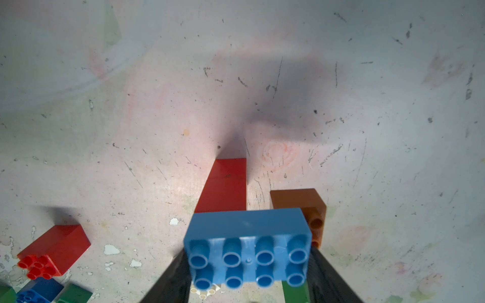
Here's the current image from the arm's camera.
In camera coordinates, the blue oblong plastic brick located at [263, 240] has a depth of 7.8 centimetres.
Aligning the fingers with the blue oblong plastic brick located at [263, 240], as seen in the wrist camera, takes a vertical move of 2.1 centimetres up.
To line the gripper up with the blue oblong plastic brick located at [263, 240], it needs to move 0.8 centimetres to the right.
